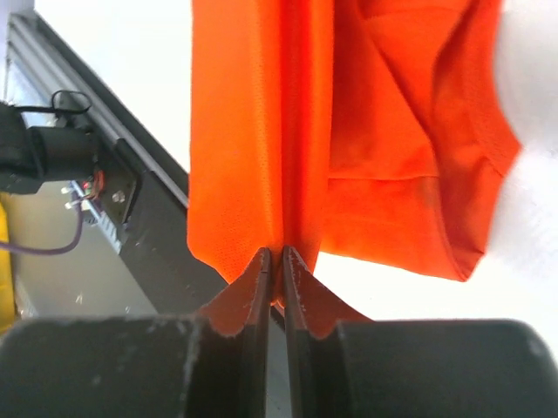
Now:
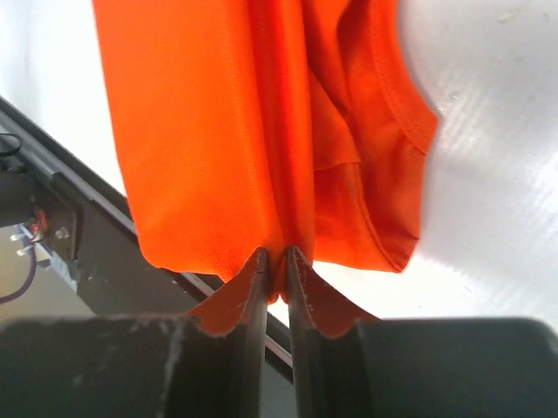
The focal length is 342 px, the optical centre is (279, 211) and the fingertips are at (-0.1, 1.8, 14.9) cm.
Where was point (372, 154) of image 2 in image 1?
[451, 171]
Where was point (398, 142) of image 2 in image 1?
[479, 163]
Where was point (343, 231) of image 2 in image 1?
[412, 237]
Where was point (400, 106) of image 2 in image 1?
[485, 131]
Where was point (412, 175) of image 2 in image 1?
[488, 194]
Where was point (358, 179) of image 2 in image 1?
[436, 191]
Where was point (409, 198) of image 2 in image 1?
[482, 214]
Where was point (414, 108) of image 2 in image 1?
[499, 134]
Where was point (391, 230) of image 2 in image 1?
[461, 241]
